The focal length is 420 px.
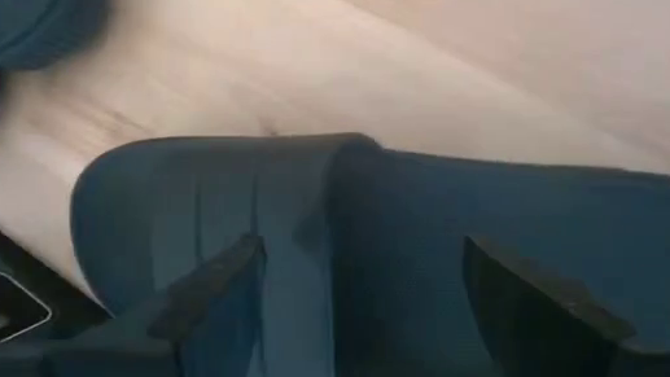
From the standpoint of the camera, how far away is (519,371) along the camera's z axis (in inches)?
3.32

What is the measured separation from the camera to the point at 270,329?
0.136 m

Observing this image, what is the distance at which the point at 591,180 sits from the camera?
0.501ft

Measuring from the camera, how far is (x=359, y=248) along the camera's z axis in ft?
0.511

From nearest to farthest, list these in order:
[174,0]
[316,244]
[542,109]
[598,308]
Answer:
[598,308] → [316,244] → [542,109] → [174,0]

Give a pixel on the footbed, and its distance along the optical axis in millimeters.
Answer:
(592, 219), 151 millimeters

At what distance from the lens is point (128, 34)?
8.02 inches

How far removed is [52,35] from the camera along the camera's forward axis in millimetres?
188

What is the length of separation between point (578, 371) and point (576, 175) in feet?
0.346

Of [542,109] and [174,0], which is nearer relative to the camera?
[542,109]

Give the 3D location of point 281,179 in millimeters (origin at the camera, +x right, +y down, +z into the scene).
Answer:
(-17, -3, 135)

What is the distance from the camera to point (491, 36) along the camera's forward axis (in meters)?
0.165

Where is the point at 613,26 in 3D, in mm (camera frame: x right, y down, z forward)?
(104, -60, 154)

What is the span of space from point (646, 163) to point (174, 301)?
0.171m

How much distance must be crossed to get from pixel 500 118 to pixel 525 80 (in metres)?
0.017

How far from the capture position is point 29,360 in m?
0.035

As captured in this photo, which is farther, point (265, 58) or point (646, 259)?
point (265, 58)
